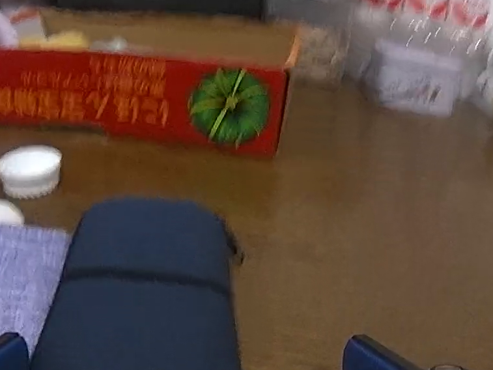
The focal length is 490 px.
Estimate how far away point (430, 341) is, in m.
0.199
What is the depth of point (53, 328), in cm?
15.7
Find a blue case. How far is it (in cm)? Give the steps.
Location: (139, 314)
Opposite edges: (42, 332), (237, 332)
Size in the image = 237 - 42 = 195 px
True size ≈ 6.7 cm
Depth = focal length * true size / size in the image = 490 * 6.7 / 195 = 16.8 cm
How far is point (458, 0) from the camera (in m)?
0.505
